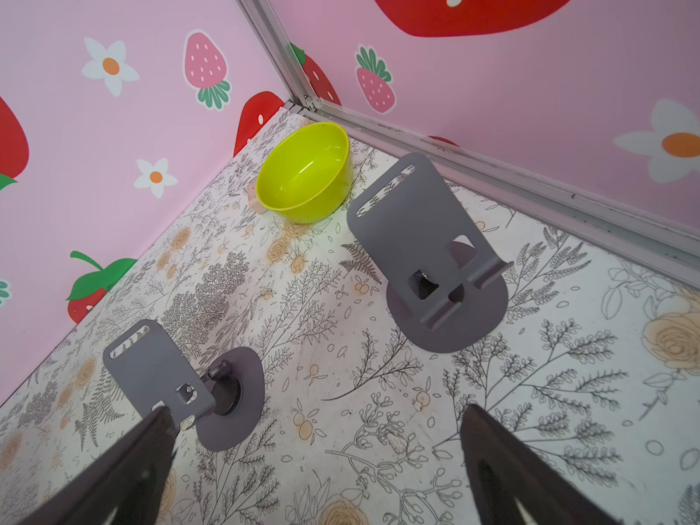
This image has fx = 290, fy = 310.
Query: Current distance from fingertips to the yellow bowl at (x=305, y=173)? [m] Roughly is fine. Leave out the unit.
Result: 0.30
